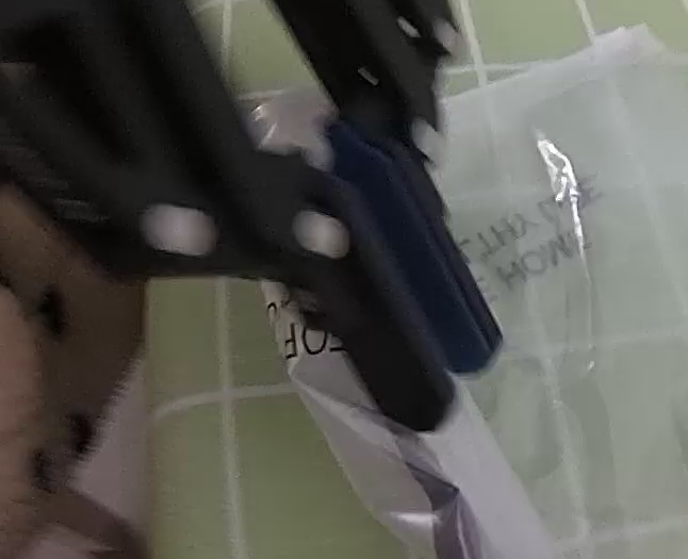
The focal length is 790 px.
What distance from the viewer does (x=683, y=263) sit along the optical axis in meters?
0.212

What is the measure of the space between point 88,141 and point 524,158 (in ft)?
0.543

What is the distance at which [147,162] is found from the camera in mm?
101

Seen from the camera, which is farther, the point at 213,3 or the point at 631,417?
the point at 213,3

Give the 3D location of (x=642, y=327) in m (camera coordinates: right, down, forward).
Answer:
(0.082, 0.012, 0.206)

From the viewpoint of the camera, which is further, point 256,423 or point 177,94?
point 256,423

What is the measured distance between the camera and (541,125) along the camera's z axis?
0.790 ft

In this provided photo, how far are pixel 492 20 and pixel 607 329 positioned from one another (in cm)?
12.0

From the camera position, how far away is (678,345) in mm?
202

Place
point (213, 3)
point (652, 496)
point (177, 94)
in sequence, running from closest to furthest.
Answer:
point (177, 94)
point (652, 496)
point (213, 3)

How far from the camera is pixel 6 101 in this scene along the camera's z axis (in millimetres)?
89

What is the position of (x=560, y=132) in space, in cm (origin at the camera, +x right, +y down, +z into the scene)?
(6.6, -4.7, 23.8)

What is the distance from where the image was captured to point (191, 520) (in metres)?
0.212

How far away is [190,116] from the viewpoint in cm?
10.2

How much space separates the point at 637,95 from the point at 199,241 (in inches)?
7.20

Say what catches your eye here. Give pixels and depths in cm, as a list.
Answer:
- bag (636, 319): 20.8 cm

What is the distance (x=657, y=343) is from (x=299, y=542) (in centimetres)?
11.1

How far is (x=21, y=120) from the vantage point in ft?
0.297
